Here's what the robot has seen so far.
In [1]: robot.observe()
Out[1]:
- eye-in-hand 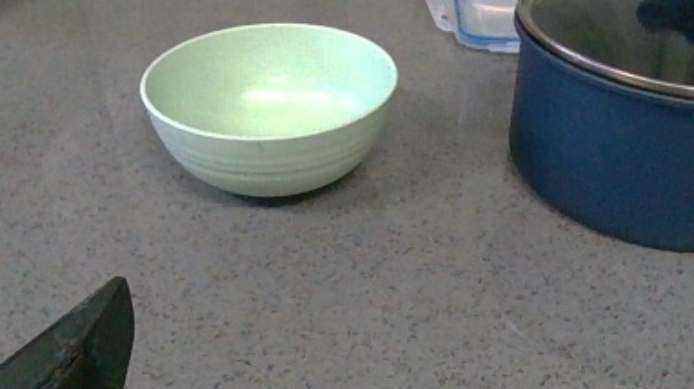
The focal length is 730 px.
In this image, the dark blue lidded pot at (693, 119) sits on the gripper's right.
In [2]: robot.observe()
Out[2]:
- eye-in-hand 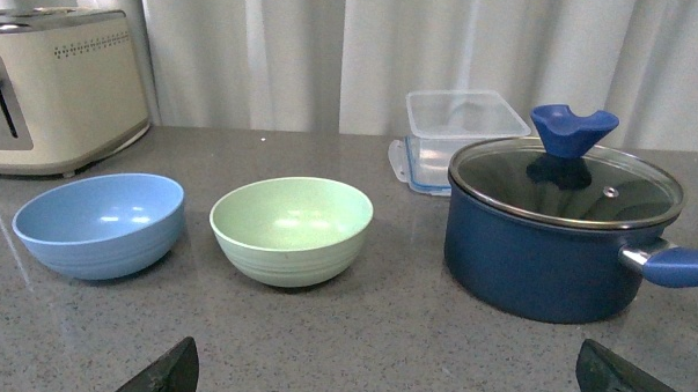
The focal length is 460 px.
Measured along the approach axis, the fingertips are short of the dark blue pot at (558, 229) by 18.6 cm.
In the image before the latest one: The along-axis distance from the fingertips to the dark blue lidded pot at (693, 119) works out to 18.9 cm.
